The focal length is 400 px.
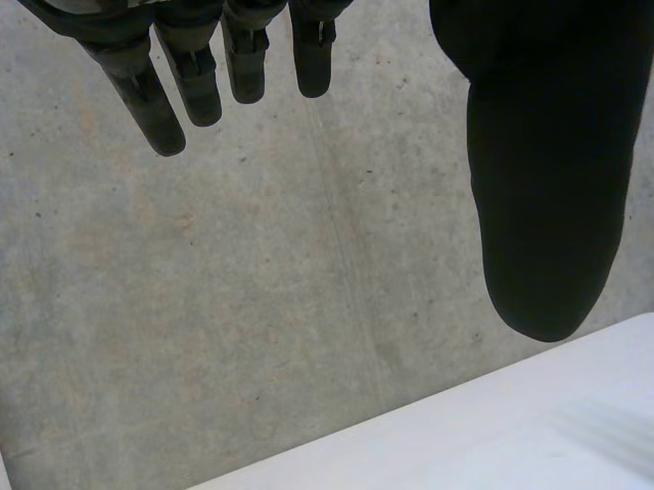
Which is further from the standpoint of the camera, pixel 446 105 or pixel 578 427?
pixel 446 105

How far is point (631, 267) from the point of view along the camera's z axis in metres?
0.858

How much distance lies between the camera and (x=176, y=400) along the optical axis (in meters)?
0.629

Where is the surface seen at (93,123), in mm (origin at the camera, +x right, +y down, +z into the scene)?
(-352, -189, 597)

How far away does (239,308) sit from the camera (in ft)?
2.144

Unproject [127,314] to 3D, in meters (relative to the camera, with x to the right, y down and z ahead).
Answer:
(-0.307, 0.102, 0.611)

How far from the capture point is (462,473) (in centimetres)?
51.0

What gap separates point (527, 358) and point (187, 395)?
0.635 m

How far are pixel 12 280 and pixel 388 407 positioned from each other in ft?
2.067

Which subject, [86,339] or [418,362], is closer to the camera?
[86,339]

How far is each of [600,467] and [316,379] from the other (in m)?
0.405

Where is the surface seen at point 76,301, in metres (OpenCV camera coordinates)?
(-0.376, 0.080, 0.594)

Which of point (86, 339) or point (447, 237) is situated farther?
point (447, 237)

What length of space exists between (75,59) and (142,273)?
332mm

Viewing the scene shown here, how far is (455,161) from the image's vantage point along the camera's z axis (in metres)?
0.753

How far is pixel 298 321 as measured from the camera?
0.678 metres

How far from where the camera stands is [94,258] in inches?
23.60

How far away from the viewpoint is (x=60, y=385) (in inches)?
23.20

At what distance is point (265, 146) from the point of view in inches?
26.09

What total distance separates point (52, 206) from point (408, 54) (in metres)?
0.640
